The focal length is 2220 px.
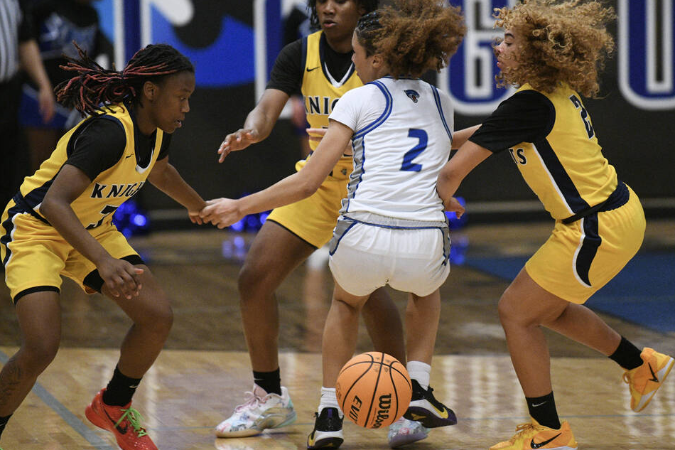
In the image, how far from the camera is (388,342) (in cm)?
908

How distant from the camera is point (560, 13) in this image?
321 inches

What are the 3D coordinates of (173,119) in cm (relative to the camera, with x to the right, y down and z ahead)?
(-61, -39, 821)

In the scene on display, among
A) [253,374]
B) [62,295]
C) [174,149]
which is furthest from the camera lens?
[174,149]

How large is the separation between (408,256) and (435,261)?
0.60 feet

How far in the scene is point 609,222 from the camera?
8.12 m

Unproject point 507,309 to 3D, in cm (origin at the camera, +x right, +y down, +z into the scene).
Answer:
(63, 31, 822)

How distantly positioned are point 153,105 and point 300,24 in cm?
1183

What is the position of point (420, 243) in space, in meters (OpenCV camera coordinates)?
(0.30, 0.07, 7.96)

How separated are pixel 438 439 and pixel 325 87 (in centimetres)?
161

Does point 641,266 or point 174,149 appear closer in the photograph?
point 641,266

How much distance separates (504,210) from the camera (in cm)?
2166

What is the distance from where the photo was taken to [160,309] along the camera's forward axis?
316 inches

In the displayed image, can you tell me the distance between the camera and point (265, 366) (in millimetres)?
9106

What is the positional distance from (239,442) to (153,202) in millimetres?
12545

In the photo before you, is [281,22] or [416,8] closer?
[416,8]

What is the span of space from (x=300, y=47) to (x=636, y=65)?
40.8ft

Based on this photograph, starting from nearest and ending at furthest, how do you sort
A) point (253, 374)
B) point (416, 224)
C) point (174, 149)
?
point (416, 224) → point (253, 374) → point (174, 149)

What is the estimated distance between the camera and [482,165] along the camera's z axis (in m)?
21.7

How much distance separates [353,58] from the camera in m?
8.59

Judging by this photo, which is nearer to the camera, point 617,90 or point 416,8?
point 416,8

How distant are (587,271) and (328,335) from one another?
104 cm

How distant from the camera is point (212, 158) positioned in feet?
68.5
